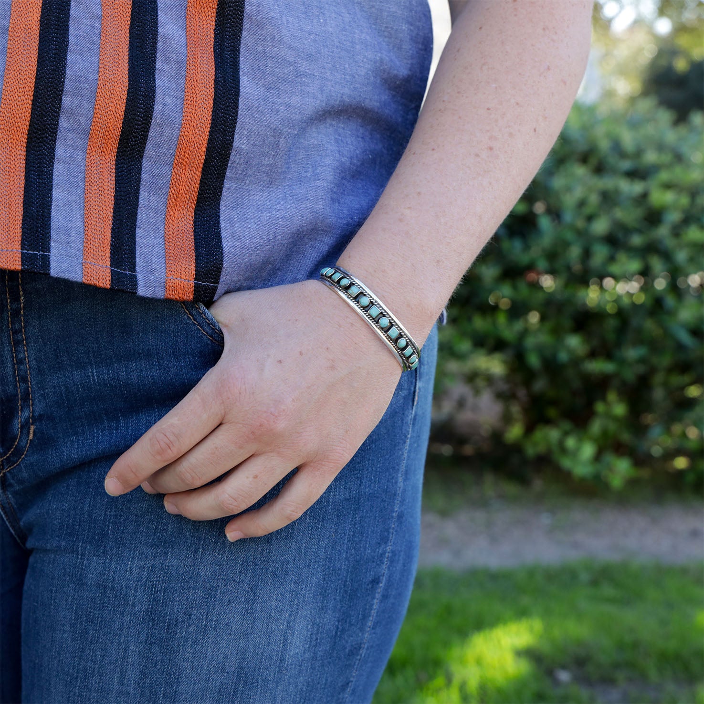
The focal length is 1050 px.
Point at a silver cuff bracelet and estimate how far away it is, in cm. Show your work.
Location: (373, 315)
Endpoints: (330, 267), (417, 364)
Apparent span = sqrt((417 - 330)^2 + (364 - 267)^2) = 130 px
True span ≈ 5.9 cm
Depth = focal length * true span / apparent span = 1050 * 5.9 / 130 = 47.7 cm
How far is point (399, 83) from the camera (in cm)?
53.8
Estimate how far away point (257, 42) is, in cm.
48.7
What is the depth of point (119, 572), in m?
0.473
